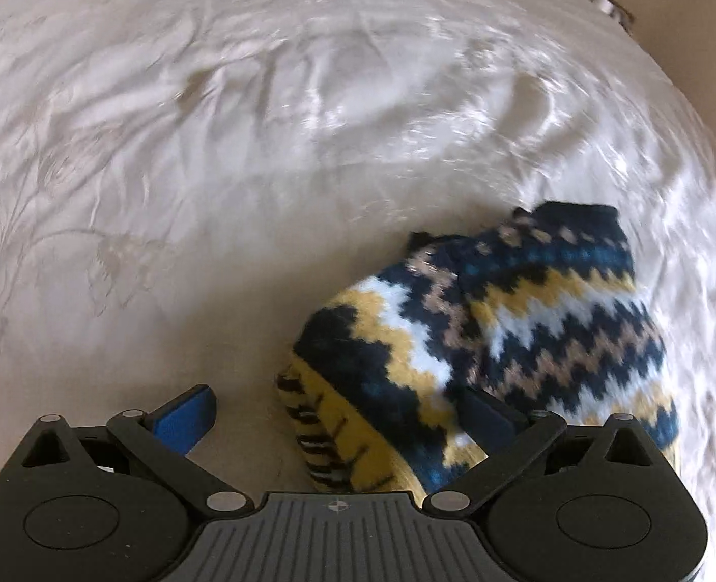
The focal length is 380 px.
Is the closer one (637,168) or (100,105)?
(100,105)

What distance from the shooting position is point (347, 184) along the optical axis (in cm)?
22.6

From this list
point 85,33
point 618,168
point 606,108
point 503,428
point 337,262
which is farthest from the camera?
point 606,108

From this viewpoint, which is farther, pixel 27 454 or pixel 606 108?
pixel 606 108

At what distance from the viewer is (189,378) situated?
0.506 ft

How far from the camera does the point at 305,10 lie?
325 mm

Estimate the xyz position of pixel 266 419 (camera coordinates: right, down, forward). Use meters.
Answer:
(-0.040, 0.056, 0.156)

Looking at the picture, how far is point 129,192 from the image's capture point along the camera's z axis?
0.182 metres

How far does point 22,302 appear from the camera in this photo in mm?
139

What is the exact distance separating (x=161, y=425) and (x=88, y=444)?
2.4cm

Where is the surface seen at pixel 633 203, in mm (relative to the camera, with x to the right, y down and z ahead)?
(319, -103, 343)

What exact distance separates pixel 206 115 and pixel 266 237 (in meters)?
0.108

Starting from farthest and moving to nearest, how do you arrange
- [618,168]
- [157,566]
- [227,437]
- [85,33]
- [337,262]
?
[618,168], [85,33], [337,262], [227,437], [157,566]

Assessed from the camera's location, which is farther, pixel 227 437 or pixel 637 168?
pixel 637 168

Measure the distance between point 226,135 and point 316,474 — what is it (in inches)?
7.97

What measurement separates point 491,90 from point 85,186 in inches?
14.94

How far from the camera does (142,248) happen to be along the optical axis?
17.2 cm

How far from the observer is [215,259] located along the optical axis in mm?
182

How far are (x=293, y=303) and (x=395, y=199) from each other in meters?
0.096

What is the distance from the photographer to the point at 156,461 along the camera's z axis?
6.7cm

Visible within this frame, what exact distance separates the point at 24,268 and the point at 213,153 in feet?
0.437

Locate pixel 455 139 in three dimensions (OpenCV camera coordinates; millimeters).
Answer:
(79, -122, 282)

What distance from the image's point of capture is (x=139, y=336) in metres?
0.155
